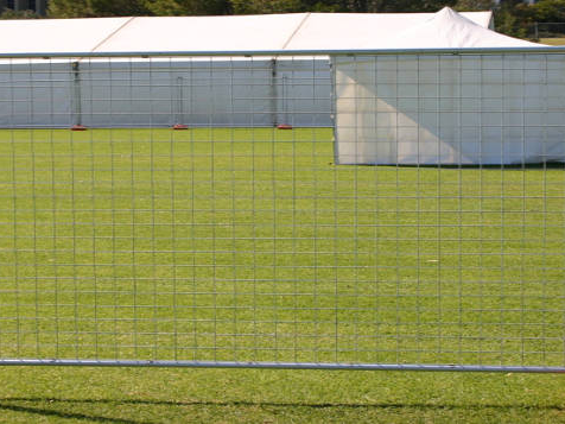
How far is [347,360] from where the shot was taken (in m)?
6.24

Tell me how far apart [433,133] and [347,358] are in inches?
512

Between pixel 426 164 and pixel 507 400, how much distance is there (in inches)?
532

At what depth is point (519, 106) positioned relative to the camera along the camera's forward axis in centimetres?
1868

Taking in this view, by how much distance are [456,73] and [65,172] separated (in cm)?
669

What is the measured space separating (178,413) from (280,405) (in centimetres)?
51

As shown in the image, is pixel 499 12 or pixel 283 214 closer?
pixel 283 214

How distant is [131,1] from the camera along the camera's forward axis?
67.4 m

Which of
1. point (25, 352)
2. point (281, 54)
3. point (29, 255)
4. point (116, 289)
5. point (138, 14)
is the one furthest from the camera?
point (138, 14)

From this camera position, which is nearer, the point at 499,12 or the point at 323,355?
the point at 323,355

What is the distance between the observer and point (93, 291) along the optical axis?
8059 millimetres

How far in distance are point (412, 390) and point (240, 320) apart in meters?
1.79

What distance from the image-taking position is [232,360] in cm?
622

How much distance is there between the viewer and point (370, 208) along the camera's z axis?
12794mm

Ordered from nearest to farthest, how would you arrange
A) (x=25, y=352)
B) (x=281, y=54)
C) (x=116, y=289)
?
(x=281, y=54), (x=25, y=352), (x=116, y=289)

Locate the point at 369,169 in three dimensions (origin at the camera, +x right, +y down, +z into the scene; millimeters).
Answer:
(1454, -713, 18246)

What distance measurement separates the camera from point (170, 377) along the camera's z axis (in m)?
5.87

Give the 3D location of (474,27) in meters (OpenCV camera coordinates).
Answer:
(3.54, -3.40, 20.28)

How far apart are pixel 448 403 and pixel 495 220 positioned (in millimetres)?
6913

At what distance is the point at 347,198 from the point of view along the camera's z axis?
13.6 metres

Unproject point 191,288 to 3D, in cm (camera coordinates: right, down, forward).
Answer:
(-69, 57, 821)

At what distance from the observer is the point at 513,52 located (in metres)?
5.22

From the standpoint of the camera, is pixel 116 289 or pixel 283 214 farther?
pixel 283 214
